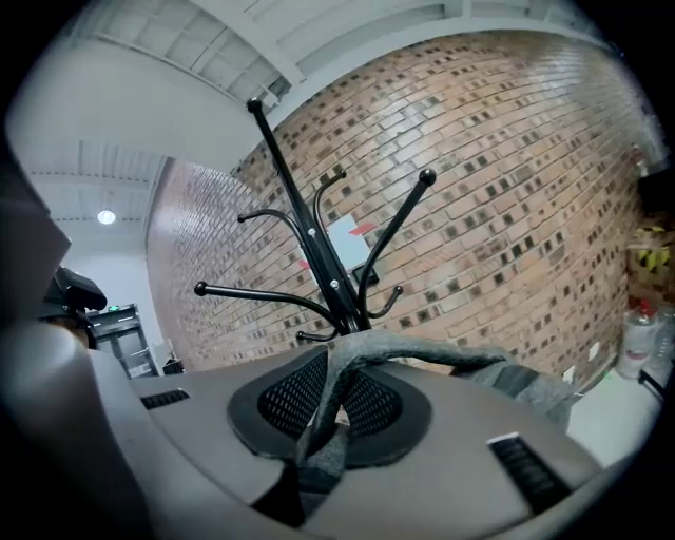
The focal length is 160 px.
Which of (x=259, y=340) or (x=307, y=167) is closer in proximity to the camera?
(x=307, y=167)

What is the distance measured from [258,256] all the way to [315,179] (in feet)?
1.785

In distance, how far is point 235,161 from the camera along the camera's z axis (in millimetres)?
906

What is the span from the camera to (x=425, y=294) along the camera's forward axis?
577 mm

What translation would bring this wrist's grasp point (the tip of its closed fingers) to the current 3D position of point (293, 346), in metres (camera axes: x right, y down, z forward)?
(-0.241, 0.405, 0.752)

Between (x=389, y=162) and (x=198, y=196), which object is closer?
(x=389, y=162)

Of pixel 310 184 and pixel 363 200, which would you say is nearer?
pixel 363 200

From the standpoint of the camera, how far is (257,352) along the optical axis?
3.298 ft

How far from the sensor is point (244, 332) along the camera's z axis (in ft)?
3.413

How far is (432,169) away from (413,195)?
54.2cm

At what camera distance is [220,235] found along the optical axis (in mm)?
1047

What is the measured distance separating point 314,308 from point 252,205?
3.022 feet

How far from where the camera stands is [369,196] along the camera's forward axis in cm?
62.4

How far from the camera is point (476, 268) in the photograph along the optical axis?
0.492 meters

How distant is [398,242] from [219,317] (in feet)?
4.835

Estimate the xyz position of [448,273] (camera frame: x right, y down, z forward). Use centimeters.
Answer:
(43.1, 2.1, 53.6)

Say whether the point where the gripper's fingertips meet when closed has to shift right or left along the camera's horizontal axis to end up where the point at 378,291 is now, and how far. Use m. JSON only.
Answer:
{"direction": "right", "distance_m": 0.182}

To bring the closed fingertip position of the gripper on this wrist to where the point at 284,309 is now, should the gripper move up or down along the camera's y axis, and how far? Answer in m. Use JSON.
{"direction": "down", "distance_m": 0.180}

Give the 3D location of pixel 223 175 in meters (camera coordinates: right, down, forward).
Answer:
(-0.904, -0.740, 1.008)

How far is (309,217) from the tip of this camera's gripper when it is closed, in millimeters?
215

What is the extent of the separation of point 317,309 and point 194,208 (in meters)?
1.847

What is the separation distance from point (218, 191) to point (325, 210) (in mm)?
1015

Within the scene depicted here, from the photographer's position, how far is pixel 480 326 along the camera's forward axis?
0.494m

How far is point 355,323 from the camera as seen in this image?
0.774 ft

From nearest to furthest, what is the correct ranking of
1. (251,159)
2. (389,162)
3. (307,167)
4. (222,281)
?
(389,162)
(307,167)
(251,159)
(222,281)

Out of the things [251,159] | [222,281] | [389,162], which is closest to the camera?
[389,162]

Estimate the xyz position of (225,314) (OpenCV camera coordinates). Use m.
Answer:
(-0.909, 0.383, 1.124)
